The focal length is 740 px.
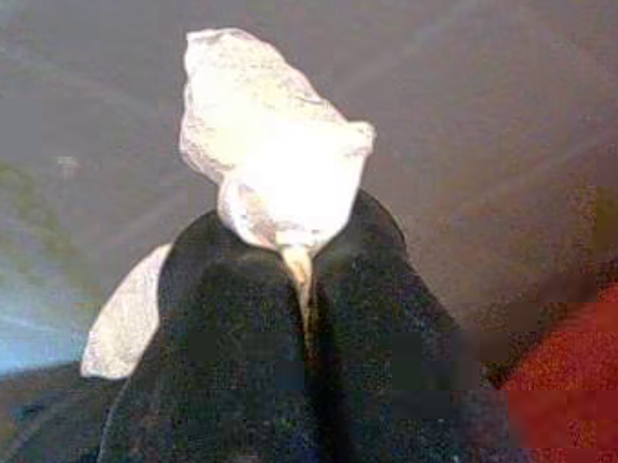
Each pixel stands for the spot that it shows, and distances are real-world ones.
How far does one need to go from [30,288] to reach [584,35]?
0.990 feet

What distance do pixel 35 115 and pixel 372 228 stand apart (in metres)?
0.190

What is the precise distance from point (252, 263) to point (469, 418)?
1.04 inches

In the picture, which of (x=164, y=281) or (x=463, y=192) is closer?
(x=164, y=281)

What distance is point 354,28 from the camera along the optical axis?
21.7 cm

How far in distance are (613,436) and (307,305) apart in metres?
0.251

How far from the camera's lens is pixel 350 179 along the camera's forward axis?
8.6 centimetres

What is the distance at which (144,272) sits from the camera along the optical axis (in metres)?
0.108

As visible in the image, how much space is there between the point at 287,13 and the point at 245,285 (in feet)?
0.500

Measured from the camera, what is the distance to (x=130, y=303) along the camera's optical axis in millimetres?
111

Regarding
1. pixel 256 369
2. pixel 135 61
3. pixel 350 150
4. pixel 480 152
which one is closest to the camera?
pixel 256 369

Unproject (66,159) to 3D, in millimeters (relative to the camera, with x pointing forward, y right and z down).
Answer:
(272, -92, -27)

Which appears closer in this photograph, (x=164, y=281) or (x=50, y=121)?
(x=164, y=281)

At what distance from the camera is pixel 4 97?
0.764 feet

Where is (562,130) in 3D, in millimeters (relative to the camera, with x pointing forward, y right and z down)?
(280, 95, -38)

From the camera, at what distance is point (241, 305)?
6.8cm

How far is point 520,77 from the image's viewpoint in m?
0.247

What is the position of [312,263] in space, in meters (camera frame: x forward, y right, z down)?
(0.083, 0.000, 0.004)

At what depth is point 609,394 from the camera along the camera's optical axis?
0.291 metres

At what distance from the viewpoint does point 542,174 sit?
30.9cm

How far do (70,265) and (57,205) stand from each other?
0.067m

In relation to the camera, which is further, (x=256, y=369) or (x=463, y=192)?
(x=463, y=192)

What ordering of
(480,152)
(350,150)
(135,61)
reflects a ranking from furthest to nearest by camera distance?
(480,152)
(135,61)
(350,150)
